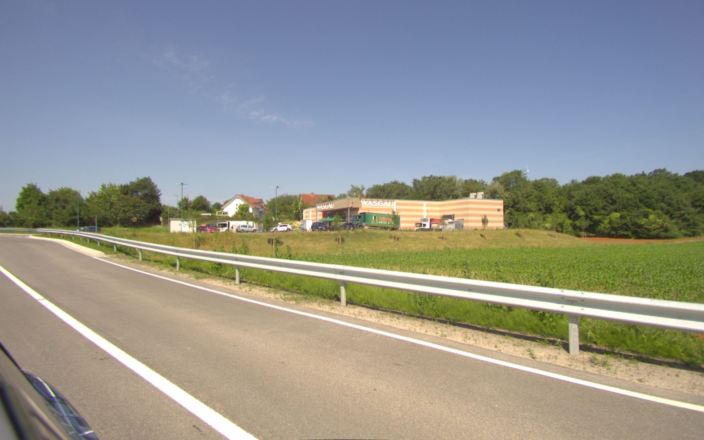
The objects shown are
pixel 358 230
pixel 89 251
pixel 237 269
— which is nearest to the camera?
pixel 237 269

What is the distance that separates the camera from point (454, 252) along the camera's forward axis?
51.5 m

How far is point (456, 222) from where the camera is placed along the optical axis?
76.8m

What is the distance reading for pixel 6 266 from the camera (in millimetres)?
12166

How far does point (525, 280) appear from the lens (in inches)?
986

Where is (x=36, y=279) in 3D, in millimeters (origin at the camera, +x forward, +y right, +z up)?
(9595, -8125, -1539)

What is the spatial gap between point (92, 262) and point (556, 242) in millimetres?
80037

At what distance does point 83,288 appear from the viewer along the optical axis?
837cm

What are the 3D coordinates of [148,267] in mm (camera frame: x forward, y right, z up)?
(13597, -7352, -1748)

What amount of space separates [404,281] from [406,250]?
33.5 m

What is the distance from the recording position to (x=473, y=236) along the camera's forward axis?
6883cm

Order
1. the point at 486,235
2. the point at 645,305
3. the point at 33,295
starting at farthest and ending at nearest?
the point at 486,235
the point at 645,305
the point at 33,295

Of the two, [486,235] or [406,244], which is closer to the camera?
[406,244]

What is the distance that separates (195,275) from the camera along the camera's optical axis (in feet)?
36.1

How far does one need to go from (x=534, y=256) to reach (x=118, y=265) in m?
44.1

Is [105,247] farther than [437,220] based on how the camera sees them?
No

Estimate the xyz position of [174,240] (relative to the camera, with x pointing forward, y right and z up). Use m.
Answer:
(45.66, -21.47, -2.65)

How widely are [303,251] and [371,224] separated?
20547mm

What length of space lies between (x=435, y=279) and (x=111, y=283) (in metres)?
21.2

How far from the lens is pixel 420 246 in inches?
2337

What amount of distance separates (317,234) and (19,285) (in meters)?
47.8

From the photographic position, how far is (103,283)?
9.13 m

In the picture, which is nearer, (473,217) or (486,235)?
(486,235)
